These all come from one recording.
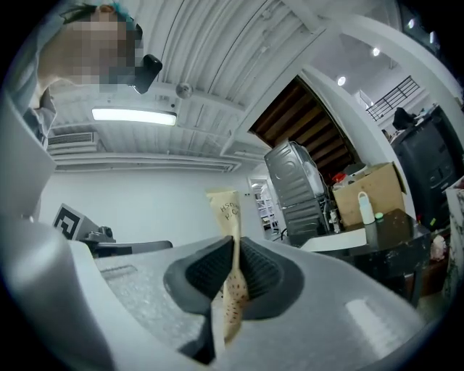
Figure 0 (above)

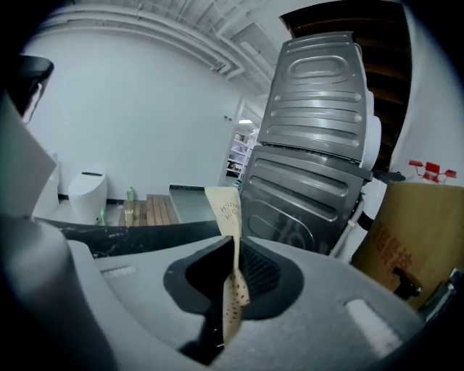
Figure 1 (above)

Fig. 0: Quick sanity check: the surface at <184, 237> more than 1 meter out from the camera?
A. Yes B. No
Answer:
A. Yes
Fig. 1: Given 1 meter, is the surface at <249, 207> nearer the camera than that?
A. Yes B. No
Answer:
A. Yes
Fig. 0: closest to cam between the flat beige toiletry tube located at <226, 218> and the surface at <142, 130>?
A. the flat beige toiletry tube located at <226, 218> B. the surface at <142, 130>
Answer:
A. the flat beige toiletry tube located at <226, 218>
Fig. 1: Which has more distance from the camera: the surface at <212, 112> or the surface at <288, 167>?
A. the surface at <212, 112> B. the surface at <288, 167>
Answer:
A. the surface at <212, 112>
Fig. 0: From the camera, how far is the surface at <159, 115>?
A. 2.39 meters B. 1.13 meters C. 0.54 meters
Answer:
B. 1.13 meters
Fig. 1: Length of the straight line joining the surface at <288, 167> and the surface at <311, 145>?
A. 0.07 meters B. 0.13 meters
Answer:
B. 0.13 meters
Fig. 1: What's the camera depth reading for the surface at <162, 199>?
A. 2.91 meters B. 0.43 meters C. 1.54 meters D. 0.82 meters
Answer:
C. 1.54 meters
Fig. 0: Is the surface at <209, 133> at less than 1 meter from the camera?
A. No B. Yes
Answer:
A. No
